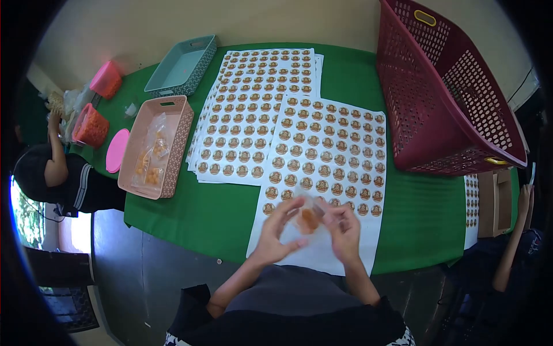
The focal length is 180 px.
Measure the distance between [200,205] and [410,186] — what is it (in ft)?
1.890

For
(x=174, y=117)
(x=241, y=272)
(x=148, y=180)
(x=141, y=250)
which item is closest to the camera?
(x=241, y=272)

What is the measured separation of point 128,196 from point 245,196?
1.490ft

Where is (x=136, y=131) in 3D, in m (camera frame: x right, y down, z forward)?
(-0.508, -0.128, 0.460)

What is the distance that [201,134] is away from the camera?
1.601ft

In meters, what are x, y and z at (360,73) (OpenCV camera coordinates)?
(0.288, -0.342, 0.530)

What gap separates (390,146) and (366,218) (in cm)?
21.5

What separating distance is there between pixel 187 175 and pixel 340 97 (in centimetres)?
51.4

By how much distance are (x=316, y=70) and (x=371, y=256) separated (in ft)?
1.943

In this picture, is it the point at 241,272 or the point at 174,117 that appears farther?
the point at 174,117

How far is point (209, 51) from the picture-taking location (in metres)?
0.561

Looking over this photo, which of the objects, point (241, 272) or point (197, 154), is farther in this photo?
point (197, 154)

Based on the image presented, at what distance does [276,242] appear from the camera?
260 mm

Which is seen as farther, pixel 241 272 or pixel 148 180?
pixel 148 180

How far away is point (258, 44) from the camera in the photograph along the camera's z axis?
1.986ft

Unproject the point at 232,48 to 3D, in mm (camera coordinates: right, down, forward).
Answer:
(-203, -505, 604)

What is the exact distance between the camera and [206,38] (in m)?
0.572

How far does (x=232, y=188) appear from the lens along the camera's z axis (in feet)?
1.448

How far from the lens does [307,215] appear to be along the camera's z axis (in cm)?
32.3

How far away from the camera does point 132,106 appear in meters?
0.527

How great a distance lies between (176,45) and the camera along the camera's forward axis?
0.553 metres

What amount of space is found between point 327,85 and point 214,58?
1.536 ft

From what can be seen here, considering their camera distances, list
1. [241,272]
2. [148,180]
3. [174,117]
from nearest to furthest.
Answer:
[241,272] < [148,180] < [174,117]
